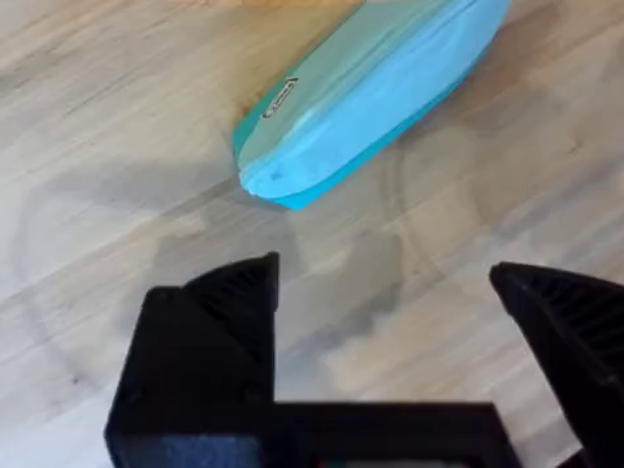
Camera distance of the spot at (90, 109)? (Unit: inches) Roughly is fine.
13
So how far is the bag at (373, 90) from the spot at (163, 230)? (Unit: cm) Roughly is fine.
18
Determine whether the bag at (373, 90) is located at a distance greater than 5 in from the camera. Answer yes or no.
yes
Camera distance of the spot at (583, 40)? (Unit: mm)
422
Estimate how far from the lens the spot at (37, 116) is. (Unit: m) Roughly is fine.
0.31
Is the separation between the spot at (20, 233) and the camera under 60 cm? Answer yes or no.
yes
